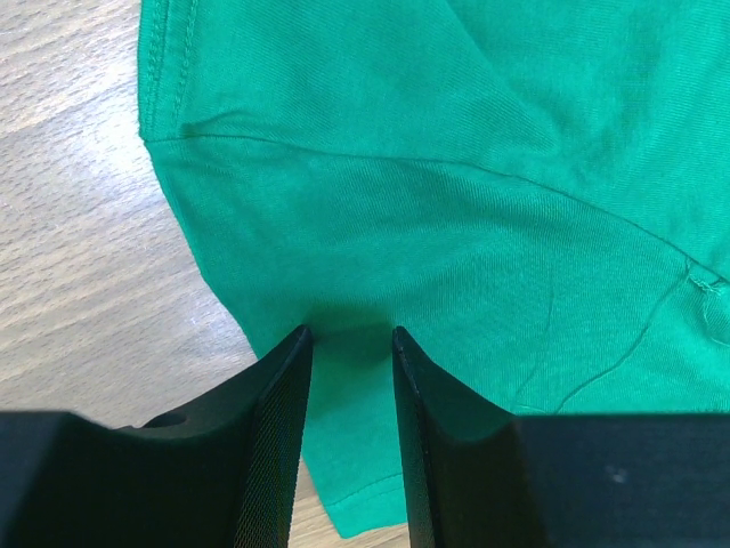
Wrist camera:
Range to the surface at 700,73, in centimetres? 13.1
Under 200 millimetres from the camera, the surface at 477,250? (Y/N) Y
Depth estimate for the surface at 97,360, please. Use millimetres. 149
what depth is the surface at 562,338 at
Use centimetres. 16.3
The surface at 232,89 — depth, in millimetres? 121
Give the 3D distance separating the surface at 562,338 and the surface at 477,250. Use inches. 2.0
